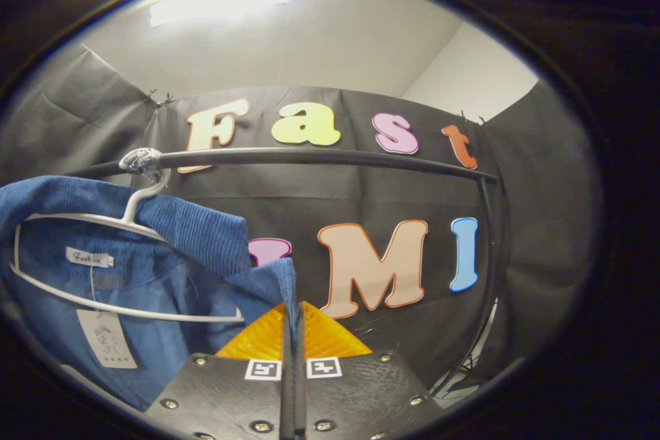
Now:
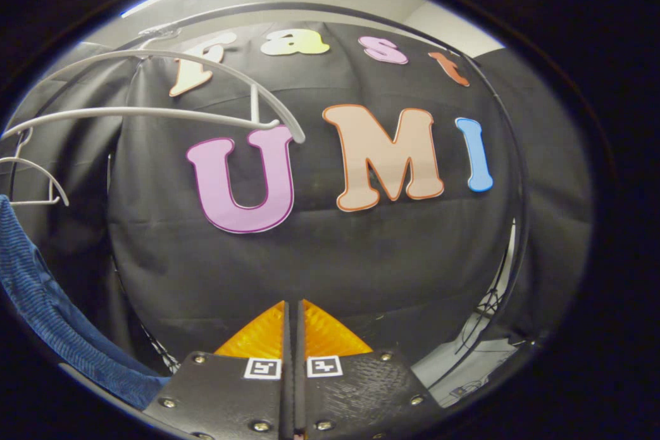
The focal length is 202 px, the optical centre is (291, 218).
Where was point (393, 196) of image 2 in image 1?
[372, 307]
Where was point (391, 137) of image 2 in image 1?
[380, 255]
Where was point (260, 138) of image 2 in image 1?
[258, 248]
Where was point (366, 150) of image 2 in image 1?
[353, 271]
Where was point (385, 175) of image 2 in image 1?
[367, 290]
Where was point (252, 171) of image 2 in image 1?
hidden
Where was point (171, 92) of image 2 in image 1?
[179, 168]
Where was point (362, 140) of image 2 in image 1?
[350, 263]
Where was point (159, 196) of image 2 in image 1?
hidden
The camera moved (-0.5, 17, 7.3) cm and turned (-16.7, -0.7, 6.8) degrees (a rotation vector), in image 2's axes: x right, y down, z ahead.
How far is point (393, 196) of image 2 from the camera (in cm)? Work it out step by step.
In image 1: (372, 307)
Lens distortion: too large to triangulate
Depth by eye ≈ 47.0 cm
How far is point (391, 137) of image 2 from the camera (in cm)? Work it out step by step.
In image 1: (380, 255)
Lens distortion: too large to triangulate
Depth by eye ≈ 44.1 cm
